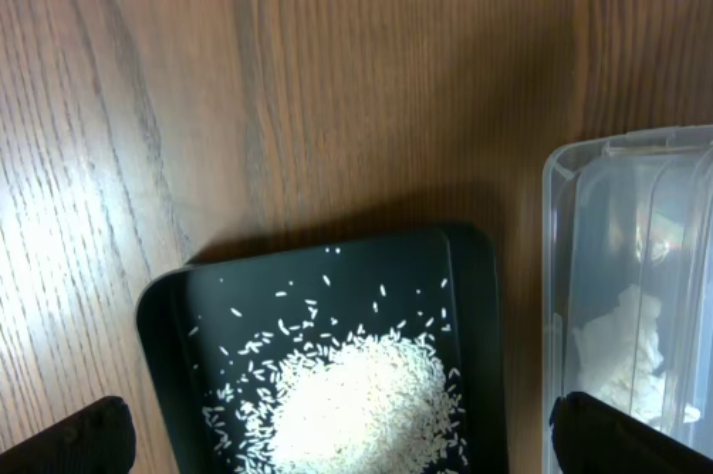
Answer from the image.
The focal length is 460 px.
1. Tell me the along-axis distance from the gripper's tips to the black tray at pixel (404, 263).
It's 17.9 cm.
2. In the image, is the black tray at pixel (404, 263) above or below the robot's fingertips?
In the image, the black tray at pixel (404, 263) is above the robot's fingertips.
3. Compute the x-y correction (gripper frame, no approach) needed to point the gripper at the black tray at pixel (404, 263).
Move the gripper 3.9 cm to the right and 5.5 cm down.
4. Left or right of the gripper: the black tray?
Pretty sure it's right.
